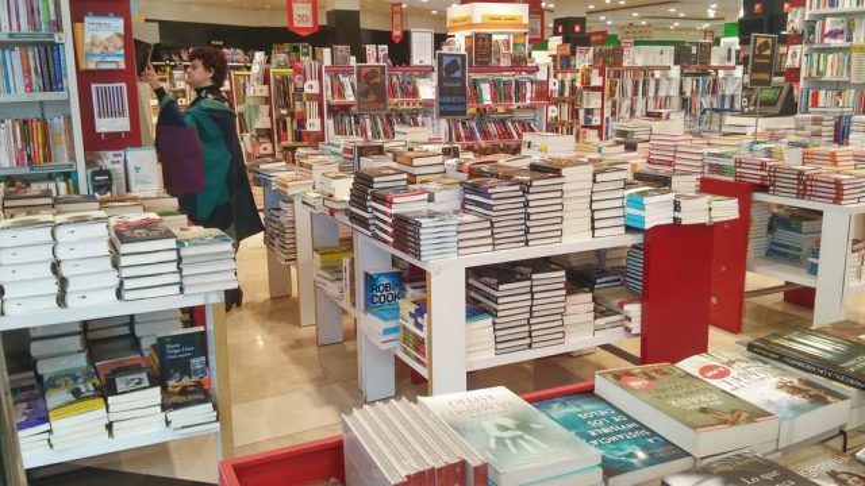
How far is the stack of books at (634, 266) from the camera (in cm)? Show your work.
Edge pixels: (636, 243), (635, 293)
Actual size ≈ 24.4 cm
Apparent size = sqrt((636 - 635)^2 + (293 - 243)^2) = 50 px
Focal length ≈ 730 px
Distance from the camera = focal length * actual size / apparent size = 730 * 24.4 / 50 = 356.2 cm
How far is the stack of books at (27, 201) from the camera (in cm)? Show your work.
Edge pixels: (1, 204), (53, 202)
Actual size ≈ 22.0 cm
Apparent size = sqrt((53 - 1)^2 + (204 - 202)^2) = 52 px
Distance from the camera = focal length * actual size / apparent size = 730 * 22.0 / 52 = 308.8 cm
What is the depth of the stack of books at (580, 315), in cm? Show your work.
Edge pixels: (569, 282), (569, 341)
Actual size ≈ 26.4 cm
Apparent size = 341 - 282 = 59 px
Distance from the camera = focal length * actual size / apparent size = 730 * 26.4 / 59 = 326.6 cm
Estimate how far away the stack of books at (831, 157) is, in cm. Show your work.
Edge pixels: (802, 157), (854, 158)
Actual size ≈ 32.9 cm
Apparent size = sqrt((854 - 802)^2 + (158 - 157)^2) = 52 px
Distance from the camera = focal length * actual size / apparent size = 730 * 32.9 / 52 = 461.9 cm
